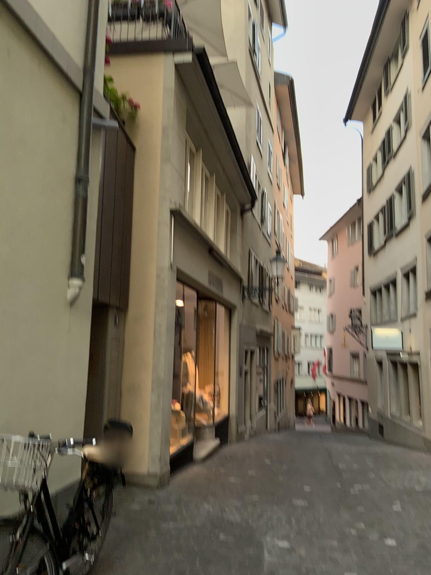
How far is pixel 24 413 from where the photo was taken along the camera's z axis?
317cm

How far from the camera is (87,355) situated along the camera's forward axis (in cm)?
416

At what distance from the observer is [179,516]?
4805 mm

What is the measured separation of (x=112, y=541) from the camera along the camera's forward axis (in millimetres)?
4168

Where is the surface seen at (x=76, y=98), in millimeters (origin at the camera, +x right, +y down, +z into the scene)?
(-1163, -1552, 3990)

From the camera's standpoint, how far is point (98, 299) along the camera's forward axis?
14.0 ft

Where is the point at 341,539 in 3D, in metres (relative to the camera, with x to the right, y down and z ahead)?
(1.17, 2.37, 4.51)

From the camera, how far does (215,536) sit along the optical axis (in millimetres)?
4418

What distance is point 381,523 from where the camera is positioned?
484 centimetres

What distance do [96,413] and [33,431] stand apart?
1.04 meters

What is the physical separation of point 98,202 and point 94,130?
601 millimetres

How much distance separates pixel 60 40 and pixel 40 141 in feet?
3.04

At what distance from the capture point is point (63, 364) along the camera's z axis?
12.2 ft

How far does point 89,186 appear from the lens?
407 centimetres

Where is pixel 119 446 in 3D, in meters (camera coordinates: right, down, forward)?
(-0.80, 1.32, 3.94)

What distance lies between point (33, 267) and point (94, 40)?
2.13 metres
